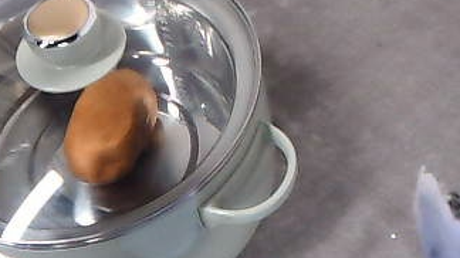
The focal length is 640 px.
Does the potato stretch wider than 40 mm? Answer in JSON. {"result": true}
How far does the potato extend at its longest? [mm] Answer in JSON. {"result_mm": 86}
